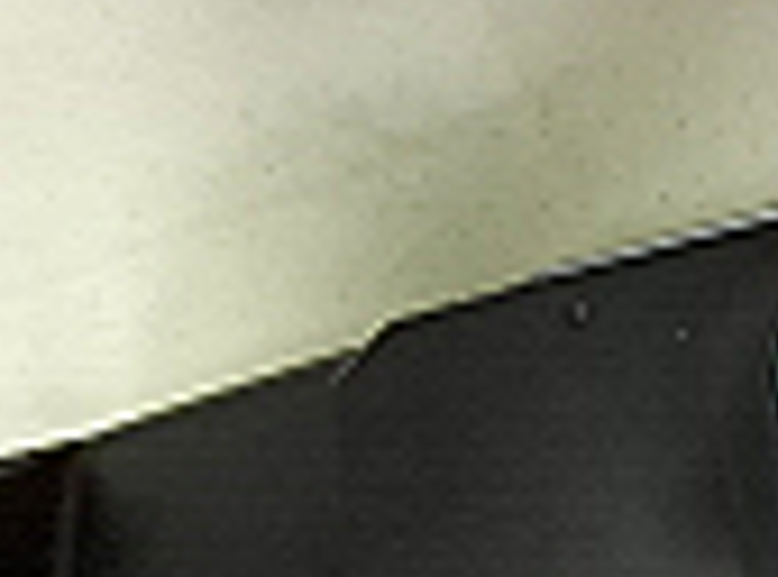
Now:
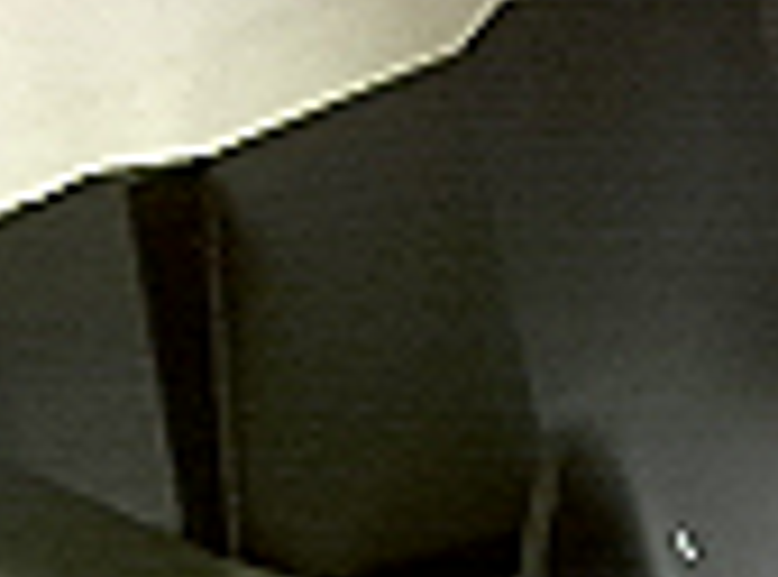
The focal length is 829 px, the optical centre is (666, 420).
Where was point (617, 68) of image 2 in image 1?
[513, 433]
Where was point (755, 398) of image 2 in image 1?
out of view
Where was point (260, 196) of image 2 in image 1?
[130, 480]
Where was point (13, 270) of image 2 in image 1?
out of view
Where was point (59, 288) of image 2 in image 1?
out of view
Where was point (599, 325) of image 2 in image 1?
out of view
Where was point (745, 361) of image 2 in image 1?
out of view
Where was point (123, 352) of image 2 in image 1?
out of view
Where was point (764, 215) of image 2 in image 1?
out of view
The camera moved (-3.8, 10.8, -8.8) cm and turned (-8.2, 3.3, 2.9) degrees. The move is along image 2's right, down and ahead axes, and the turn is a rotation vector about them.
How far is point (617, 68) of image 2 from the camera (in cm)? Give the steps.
Match in image 1: (513, 433)
Lens distortion: small
With the camera's turn undone = (513, 433) rotated by (8.2, -3.3, -2.9) degrees = (459, 322)
Disparity in y = 322 - 68 = 254 px
Pixels from centre = 322 - 420 = -98 px
Depth = (focal length * move down - pixels from centre * move ahead) / disparity = (829 * 10.8 - (-98) * (-8.8)) / 254 = (8953.2 - 862.4) / 254 = 8090.8 / 254 = 31.9 cm
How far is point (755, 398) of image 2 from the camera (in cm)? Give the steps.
Match in image 1: out of view, so can't triangulate
Depth: about 30.8 cm
